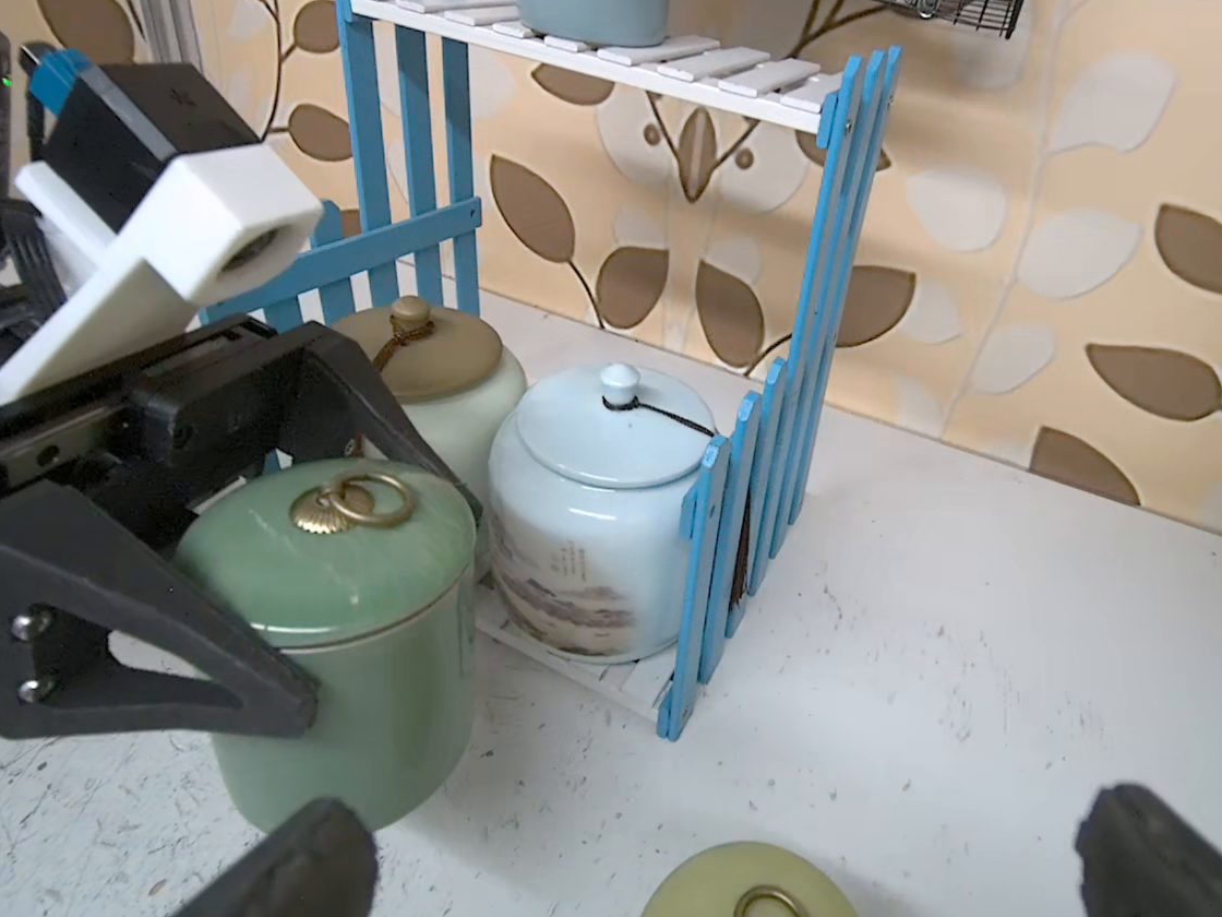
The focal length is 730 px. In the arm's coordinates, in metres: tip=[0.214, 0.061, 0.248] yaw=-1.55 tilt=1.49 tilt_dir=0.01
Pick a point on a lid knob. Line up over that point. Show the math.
Lid knob: at (621, 380)
Spot straight below the gripper: below the image
Error right in the image ≈ -0.037 m
Error up in the image ≈ 0.254 m
Image right, in the arm's axes = (cos(yaw), sin(yaw)) = (cos(-1.55), sin(-1.55)) = (0.021, -1.000)
Image up, in the arm's axes = (-sin(yaw), cos(yaw)) = (1.000, 0.021)
Move = error right * image right + error up * image up = -0.037 * (0.021, -1.000) + 0.254 * (1.000, 0.021) = (0.253, 0.042) m
Target = tip + move = (0.214, 0.061) + (0.253, 0.042) = (0.467, 0.103) m
Distance to move = sqrt(0.253^2 + 0.042^2) = 0.256 m
Lined up before the move (within 0.02 m)? 0.256 >= 0.02, so no
